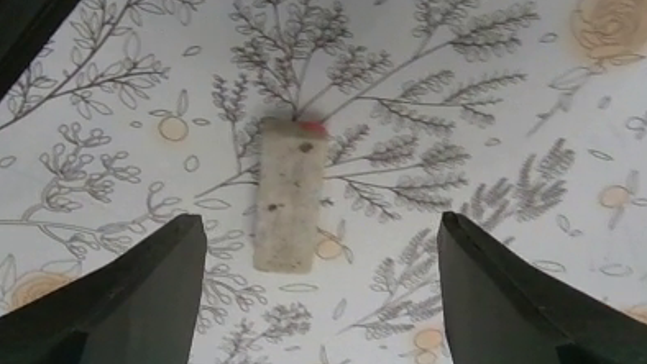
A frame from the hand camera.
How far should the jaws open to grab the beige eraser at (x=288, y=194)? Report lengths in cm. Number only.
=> 2.0
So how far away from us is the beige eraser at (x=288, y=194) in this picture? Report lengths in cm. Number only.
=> 20.4
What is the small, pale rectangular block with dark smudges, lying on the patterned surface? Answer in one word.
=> Eraser
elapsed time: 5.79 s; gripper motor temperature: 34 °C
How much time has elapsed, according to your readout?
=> 5.79 s
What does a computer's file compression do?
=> It encodes data more compactly so that a file takes up less storage space.
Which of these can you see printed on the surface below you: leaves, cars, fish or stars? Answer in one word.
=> Leaves
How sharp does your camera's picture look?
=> Slightly soft and grainy
